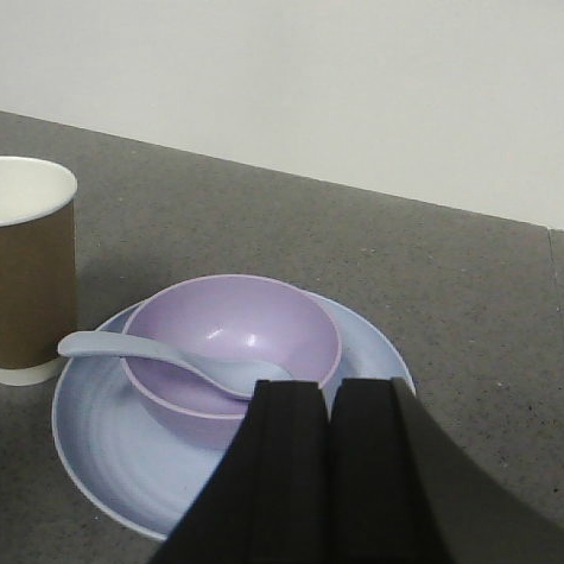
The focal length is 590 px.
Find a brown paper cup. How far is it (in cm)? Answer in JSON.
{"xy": [8, 267], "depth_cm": 33.5}
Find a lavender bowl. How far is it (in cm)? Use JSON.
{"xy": [228, 327], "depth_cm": 41.5}
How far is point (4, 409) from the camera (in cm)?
36.8
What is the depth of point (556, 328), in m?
0.51
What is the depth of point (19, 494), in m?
0.32
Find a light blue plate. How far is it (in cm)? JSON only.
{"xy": [128, 441], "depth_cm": 34.8}
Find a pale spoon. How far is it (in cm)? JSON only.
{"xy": [140, 352], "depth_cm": 33.2}
